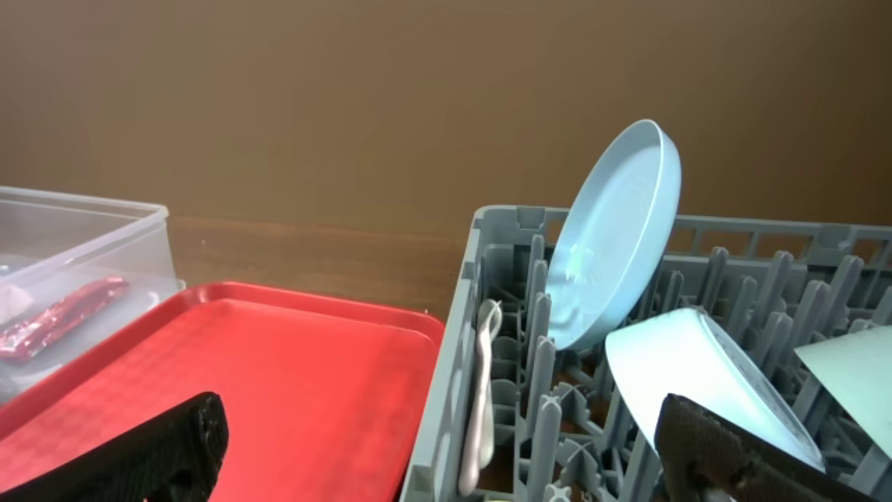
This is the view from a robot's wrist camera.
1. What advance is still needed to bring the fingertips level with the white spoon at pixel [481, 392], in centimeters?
Around 16.5cm
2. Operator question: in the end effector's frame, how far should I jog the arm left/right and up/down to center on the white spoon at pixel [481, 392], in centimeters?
2.6cm to the right; 14.2cm down
